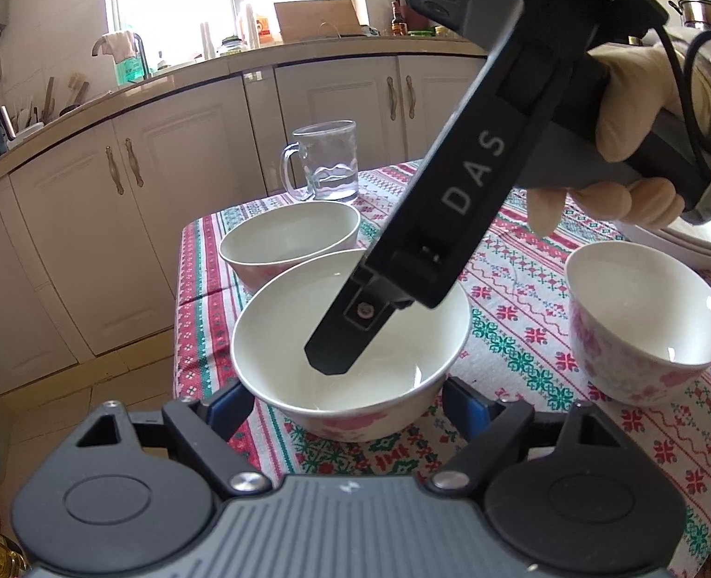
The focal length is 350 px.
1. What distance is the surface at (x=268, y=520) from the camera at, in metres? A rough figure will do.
about 0.04 m
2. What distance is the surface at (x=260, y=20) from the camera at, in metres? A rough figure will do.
about 1.05 m
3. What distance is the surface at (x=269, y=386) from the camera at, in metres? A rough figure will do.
about 0.15 m
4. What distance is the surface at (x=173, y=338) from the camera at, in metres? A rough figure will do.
about 1.03 m
